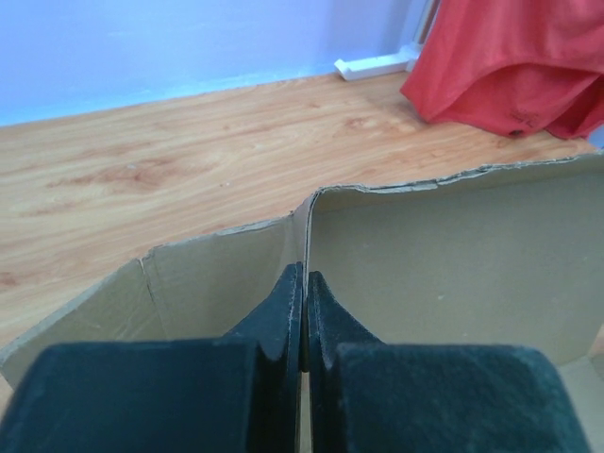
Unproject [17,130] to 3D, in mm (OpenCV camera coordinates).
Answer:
(-352, -120, 441)

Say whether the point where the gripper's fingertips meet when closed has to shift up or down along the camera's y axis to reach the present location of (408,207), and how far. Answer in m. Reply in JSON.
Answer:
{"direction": "up", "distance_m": 0.029}

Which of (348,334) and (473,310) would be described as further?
(473,310)

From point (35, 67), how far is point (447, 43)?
20.42 inches

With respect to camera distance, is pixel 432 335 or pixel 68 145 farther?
pixel 68 145

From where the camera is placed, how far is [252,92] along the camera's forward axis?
1.888ft

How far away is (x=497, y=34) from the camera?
1.562 ft

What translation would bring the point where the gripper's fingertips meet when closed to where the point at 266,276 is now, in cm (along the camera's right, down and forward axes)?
(-1.9, 0.4, 3.0)

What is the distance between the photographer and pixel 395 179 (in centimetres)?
47.7

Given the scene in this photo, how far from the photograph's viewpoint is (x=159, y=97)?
529 mm

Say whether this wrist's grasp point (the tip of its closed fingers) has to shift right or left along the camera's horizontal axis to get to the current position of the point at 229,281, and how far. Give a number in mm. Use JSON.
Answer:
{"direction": "left", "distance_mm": 36}

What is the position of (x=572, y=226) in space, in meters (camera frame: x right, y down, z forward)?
(0.155, -0.002, 0.213)

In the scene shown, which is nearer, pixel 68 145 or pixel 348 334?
pixel 348 334

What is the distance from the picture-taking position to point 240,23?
53.2 centimetres

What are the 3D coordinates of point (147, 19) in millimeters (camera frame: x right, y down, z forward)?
(-205, -270, 466)

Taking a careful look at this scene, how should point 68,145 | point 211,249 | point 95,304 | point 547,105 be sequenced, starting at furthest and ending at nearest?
point 547,105 → point 68,145 → point 211,249 → point 95,304

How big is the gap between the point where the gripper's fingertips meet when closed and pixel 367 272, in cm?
5.1

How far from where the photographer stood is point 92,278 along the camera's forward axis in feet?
1.06

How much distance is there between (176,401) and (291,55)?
658 mm

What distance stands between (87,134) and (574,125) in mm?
732

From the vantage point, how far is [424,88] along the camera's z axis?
53.2cm

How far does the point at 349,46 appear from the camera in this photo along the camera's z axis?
26.12 inches

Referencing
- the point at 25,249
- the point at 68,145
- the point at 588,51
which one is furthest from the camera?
the point at 588,51

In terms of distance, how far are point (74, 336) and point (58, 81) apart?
0.46m

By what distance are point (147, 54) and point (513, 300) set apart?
520 mm

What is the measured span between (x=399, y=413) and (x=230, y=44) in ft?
1.99

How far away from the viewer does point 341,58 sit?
671mm
